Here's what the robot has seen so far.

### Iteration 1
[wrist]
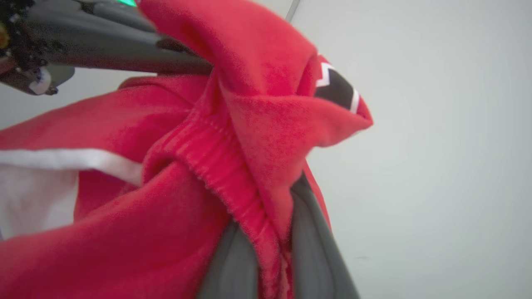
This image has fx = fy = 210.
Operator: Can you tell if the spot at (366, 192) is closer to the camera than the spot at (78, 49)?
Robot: no
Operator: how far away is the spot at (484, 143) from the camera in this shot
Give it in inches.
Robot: 18.9 inches
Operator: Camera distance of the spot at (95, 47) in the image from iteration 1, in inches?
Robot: 4.1 inches
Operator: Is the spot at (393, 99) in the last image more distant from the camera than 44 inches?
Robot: no

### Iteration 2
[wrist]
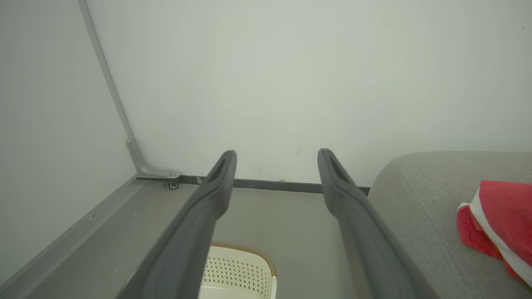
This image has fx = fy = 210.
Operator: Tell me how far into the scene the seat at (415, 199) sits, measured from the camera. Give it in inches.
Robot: 15.1 inches
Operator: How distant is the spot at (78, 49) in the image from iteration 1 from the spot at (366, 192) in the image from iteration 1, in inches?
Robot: 29.3 inches
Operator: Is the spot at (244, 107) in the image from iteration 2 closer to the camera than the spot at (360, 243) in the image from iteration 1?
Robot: no
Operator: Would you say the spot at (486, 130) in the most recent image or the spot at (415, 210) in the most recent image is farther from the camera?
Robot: the spot at (486, 130) in the most recent image
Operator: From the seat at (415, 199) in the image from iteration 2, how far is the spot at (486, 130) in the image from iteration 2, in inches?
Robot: 22.5 inches
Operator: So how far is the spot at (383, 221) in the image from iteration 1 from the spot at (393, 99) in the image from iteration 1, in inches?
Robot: 15.1 inches
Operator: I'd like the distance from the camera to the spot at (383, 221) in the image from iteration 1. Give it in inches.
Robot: 25.7 inches
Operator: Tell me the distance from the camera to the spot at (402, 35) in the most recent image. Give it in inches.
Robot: 23.1 inches
